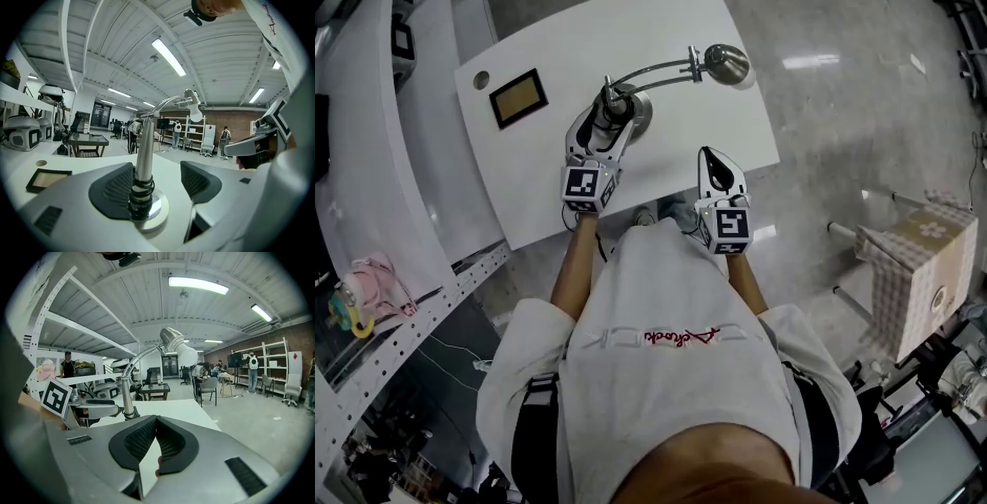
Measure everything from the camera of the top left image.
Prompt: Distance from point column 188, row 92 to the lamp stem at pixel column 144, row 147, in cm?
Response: 23.3 centimetres

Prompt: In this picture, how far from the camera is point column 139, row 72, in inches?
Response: 90.0 inches

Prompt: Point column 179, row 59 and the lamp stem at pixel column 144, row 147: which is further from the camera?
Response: Point column 179, row 59

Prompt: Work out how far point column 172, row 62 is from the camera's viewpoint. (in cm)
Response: 137.8 centimetres

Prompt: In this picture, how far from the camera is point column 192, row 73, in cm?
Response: 172.2 centimetres

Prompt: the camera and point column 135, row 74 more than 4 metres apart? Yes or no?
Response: No

